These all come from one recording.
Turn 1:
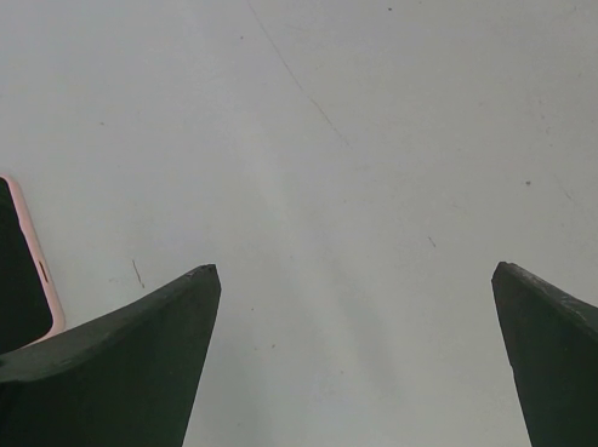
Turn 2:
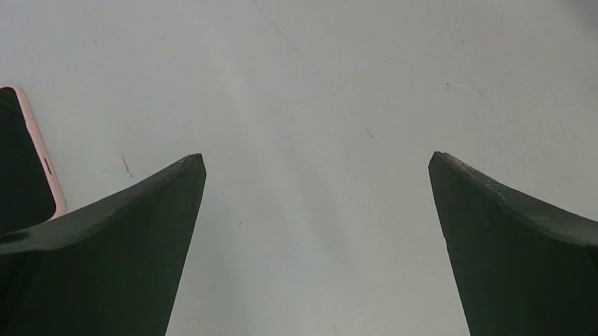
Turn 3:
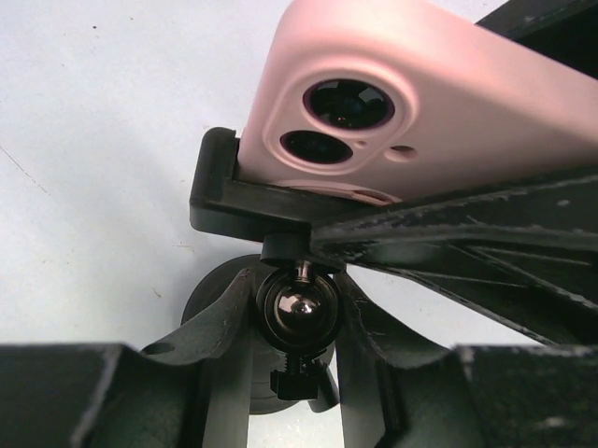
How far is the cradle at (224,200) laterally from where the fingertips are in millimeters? 20 left
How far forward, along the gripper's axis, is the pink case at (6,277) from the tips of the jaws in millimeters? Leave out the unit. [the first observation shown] 112
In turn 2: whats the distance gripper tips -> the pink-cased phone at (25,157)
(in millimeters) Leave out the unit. 349
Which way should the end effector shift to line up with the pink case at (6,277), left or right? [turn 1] left
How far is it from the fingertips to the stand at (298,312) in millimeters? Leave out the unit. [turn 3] 53
